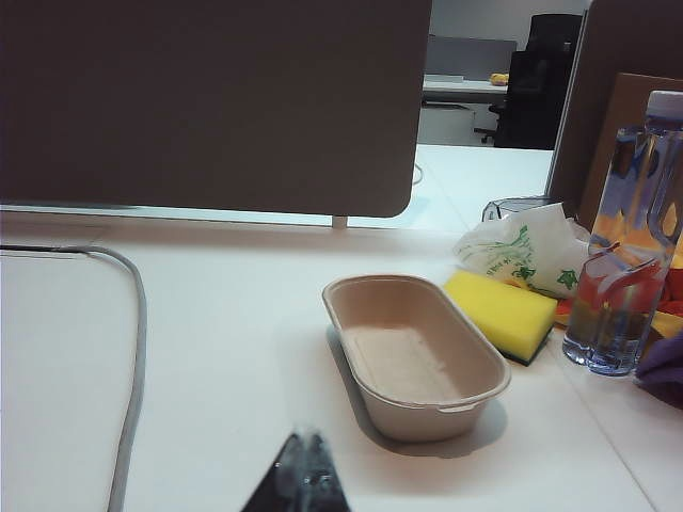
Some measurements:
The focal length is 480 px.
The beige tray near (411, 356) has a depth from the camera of 423 mm.
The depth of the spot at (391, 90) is 623 mm.
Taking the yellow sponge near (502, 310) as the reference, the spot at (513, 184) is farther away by 564 mm.
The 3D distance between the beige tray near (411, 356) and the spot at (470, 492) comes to 140 mm.
